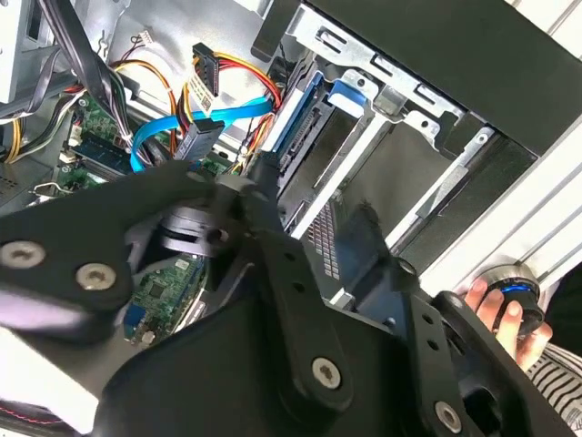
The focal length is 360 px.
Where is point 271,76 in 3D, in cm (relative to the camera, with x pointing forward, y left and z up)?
(27.9, 1.4, 10.8)

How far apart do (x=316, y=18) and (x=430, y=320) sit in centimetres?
11.3

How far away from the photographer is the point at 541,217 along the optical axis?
374mm

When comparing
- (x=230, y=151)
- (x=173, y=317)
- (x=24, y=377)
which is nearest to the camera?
(x=24, y=377)

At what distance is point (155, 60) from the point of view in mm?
303

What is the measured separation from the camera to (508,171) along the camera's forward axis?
0.160 metres

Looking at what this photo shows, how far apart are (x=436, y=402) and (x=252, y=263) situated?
0.050 meters

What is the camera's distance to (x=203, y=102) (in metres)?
0.192

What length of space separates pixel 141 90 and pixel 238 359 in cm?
30.7

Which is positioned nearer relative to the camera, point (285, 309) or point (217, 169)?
point (285, 309)

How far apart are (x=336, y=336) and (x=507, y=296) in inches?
15.58

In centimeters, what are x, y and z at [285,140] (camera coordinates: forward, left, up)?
(18.6, 0.2, 3.9)

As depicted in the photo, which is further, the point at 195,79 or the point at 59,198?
the point at 195,79

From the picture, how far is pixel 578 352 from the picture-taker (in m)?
0.651

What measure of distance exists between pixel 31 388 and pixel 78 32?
7.19 inches

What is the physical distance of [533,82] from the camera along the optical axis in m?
0.140

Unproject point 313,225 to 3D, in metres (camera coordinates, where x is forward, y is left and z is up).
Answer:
(0.294, -0.020, -0.007)

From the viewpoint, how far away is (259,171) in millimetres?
134

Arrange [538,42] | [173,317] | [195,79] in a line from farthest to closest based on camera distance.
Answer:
[173,317] → [195,79] → [538,42]

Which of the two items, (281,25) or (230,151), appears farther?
(230,151)

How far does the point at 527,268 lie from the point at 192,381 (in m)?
0.456

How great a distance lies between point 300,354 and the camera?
0.208 ft

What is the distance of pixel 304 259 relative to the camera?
0.091 meters
